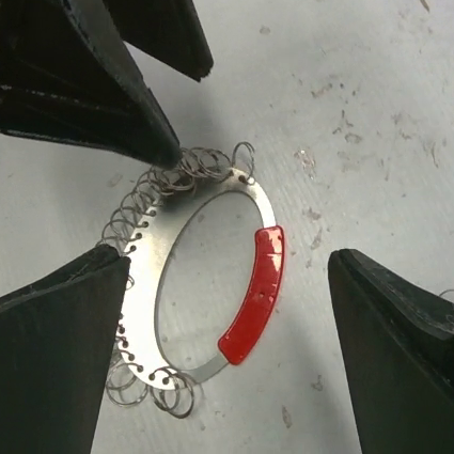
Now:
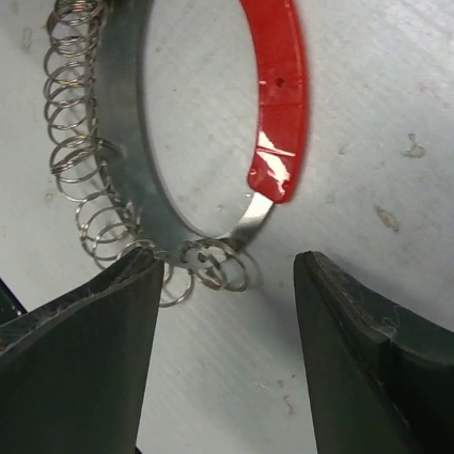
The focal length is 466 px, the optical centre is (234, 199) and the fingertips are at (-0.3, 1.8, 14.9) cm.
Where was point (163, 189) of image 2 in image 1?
[157, 326]
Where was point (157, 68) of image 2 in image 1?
[194, 255]
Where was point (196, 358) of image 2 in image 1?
[134, 448]
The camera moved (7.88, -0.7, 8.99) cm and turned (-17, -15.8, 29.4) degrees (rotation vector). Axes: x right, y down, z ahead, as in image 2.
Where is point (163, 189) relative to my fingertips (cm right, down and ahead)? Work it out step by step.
In image 1: (157, 326)
Lens distortion: small
Corrected for the turn = (157, 326) rotated by (17, 15.8, -29.4) degrees = (318, 178)
Disparity in x = 318 - 163 = 155 px
Pixels from centre = 318 - 234 = 84 px
Depth = (focal length · move right - pixels from centre · move ahead) / disparity = (466 · 7.88 - 84 · 8.99) / 155 = (3672.08 - 755.16) / 155 = 2916.92 / 155 = 18.8 cm
Right of the camera = (x - centre x) · depth / focal length = (163 - 234) · 18.8 / 466 = -2.9 cm
Down from the camera = (y - centre y) · depth / focal length = (189 - 199) · 18.8 / 466 = -0.4 cm
From the fingertips = (right, down, depth) - fingertips = (-2.9, -0.4, 18.8) - (-0.3, 1.8, 14.9) = (-2.6, -2.2, 3.9) cm
Between the fingers? no
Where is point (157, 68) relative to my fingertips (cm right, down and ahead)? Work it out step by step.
In image 1: (194, 255)
Lens distortion: small
Corrected for the turn = (194, 255) rotated by (17, 15.8, -29.4) degrees = (317, 100)
Disparity in x = 317 - 157 = 160 px
Pixels from centre = 317 - 234 = 83 px
Depth = (focal length · move right - pixels from centre · move ahead) / disparity = (466 · 7.88 - 83 · 8.99) / 160 = (3672.08 - 746.17) / 160 = 2925.91 / 160 = 18.3 cm
Right of the camera = (x - centre x) · depth / focal length = (157 - 234) · 18.3 / 466 = -3.0 cm
Down from the camera = (y - centre y) · depth / focal length = (68 - 199) · 18.3 / 466 = -5.1 cm
From the fingertips = (right, down, depth) - fingertips = (-3.0, -5.1, 18.3) - (-0.3, 1.8, 14.9) = (-2.7, -6.9, 3.4) cm
Between the fingers? no
